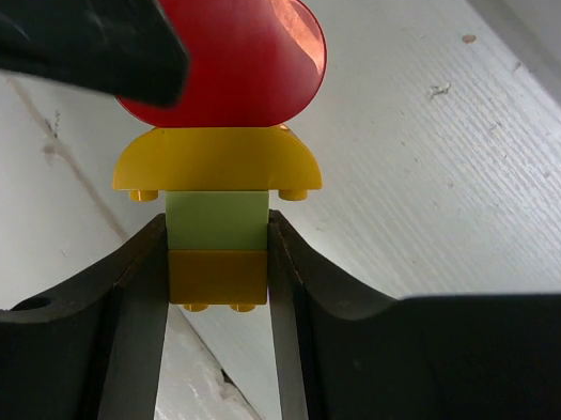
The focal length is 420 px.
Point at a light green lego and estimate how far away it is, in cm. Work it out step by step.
Location: (217, 221)
Opposite edges: (166, 220), (267, 220)
Apparent span = 267 − 166 = 101 px
Physical span ≈ 3.1 cm
Distance = focal length × physical span / apparent span = 420 × 3.1 / 101 = 12.9 cm
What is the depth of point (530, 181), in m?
0.194
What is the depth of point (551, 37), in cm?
18.0
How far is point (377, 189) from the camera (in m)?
0.212
